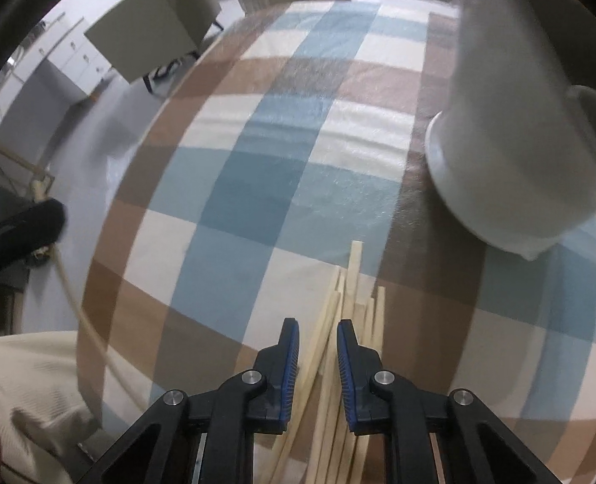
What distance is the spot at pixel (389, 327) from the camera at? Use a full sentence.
The z-distance from the camera to the spot at pixel (389, 327) is 12.2 cm.
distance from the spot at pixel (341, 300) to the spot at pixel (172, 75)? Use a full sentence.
A straight line from the spot at pixel (341, 300) to the spot at pixel (172, 75) would be 118.8 cm long.
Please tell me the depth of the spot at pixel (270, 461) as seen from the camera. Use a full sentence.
The range from the camera to the spot at pixel (270, 461) is 11.1 cm.
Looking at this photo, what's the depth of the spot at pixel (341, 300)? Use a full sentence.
The distance from the camera to the spot at pixel (341, 300) is 12.9 cm.
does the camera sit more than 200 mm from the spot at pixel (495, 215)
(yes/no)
No
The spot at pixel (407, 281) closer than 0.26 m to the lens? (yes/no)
Yes
